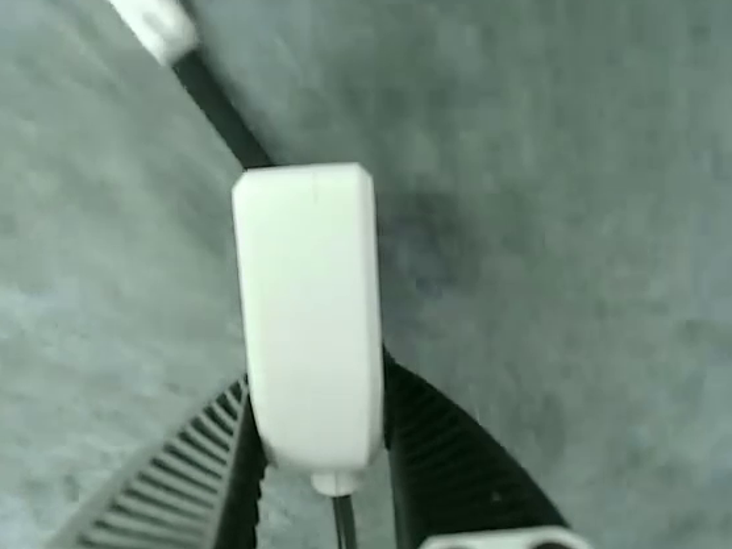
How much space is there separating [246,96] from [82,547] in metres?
0.072

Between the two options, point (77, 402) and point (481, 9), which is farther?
point (77, 402)

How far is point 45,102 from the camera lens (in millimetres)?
103

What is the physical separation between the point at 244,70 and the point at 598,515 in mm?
149

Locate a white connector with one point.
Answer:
(307,265)

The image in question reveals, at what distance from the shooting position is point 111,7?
0.094 m

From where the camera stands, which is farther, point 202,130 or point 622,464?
point 622,464

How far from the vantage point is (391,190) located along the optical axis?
4.41 inches

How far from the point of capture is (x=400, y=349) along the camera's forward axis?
0.135 metres

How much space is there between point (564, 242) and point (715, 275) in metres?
0.032

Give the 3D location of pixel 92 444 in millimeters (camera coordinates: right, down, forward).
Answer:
(-72, 45, 155)

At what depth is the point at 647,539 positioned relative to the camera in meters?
0.177

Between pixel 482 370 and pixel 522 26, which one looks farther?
pixel 482 370

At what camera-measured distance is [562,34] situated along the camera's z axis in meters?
0.097

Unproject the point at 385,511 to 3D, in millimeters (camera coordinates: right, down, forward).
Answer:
(5, 67, 169)

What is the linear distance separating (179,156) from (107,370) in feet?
0.200

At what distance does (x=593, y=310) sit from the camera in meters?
0.128

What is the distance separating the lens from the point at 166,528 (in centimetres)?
8.0
